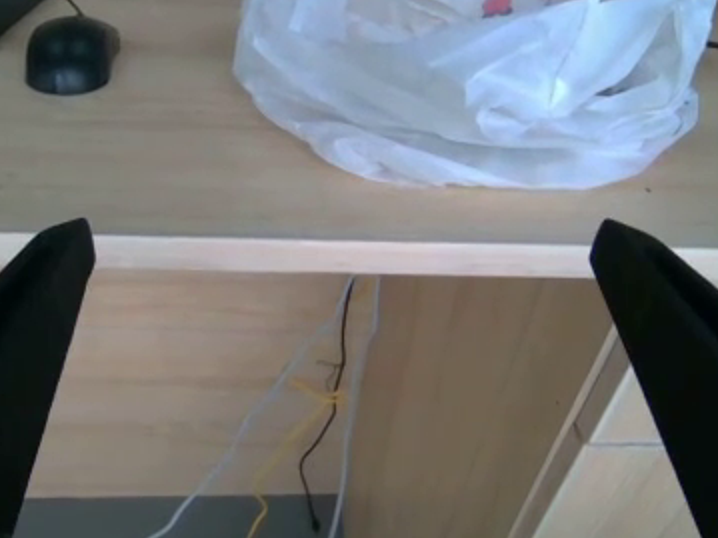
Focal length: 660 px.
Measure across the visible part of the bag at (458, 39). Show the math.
Physical size ≈ 25.8 cm
Endpoints: (238, 32), (705, 48)
Apparent size = √((705 - 238)² + (48 - 32)²) = 467 px
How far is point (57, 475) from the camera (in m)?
1.182
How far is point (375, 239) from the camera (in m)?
0.300
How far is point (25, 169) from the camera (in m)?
0.331
